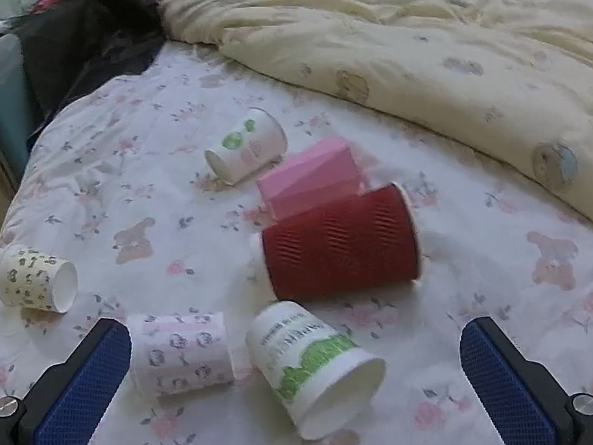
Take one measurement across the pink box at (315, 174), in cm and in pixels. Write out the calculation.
Real size ≈ 10.1 cm
Edge pixels: (261, 194), (355, 160)
Size in pixels = √((355 − 261)² + (194 − 160)²) = 100 px
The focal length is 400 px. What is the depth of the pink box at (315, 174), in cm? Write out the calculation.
Distance from the camera = focal length × real size ÷ size in pixels = 400 × 10.1 ÷ 100 = 40.4 cm
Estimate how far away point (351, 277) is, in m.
0.304
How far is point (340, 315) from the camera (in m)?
0.318
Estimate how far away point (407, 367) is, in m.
0.273
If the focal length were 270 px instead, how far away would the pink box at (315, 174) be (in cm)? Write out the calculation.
Distance from the camera = focal length × real size ÷ size in pixels = 270 × 10.1 ÷ 100 = 27.3 cm
